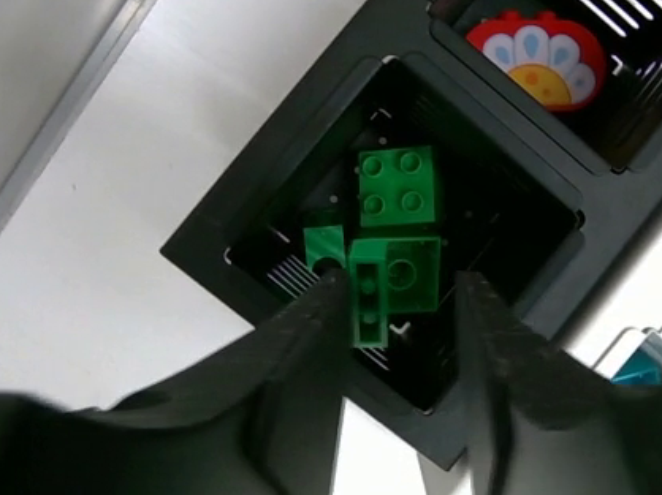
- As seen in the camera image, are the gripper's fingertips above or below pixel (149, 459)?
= Above
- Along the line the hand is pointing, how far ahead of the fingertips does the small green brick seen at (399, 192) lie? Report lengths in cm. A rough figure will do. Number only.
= 8
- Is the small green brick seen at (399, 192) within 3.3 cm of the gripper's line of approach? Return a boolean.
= False
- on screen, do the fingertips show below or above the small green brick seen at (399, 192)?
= Below
